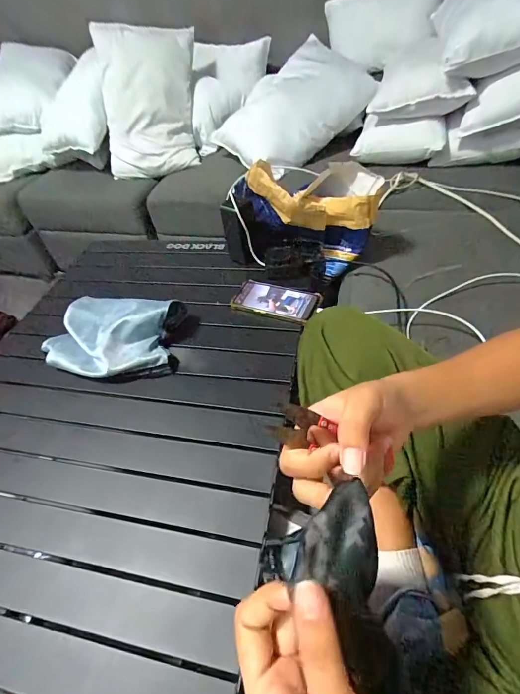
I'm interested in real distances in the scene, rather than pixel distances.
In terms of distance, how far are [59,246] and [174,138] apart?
63.9 cm

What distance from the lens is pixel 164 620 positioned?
1.228 feet

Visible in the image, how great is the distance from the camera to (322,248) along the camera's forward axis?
81.0cm

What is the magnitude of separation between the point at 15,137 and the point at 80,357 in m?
1.29

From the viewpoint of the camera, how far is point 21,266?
5.196 ft

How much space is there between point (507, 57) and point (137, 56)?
110.6 centimetres

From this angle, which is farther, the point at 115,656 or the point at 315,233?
the point at 315,233

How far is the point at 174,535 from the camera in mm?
429

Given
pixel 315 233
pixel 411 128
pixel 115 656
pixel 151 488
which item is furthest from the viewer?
pixel 411 128

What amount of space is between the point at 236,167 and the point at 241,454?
1.07 m

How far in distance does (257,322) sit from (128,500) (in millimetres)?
361

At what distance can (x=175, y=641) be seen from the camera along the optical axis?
361mm

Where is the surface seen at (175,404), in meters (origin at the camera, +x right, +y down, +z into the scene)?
(-0.134, 0.091, 0.561)

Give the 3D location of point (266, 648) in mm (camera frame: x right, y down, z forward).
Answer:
(3, 151, 176)

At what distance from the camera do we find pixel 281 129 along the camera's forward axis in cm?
116.1

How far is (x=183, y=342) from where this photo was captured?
0.65 metres

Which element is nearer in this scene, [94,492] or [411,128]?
[94,492]

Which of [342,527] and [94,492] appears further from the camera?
[94,492]

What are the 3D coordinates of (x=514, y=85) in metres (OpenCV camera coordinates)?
(0.642, -0.659, 0.899)

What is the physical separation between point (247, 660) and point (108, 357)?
48.7cm

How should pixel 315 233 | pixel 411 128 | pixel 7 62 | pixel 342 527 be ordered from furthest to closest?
1. pixel 7 62
2. pixel 411 128
3. pixel 315 233
4. pixel 342 527

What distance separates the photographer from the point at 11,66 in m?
1.36

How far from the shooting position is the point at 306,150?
125.0 centimetres
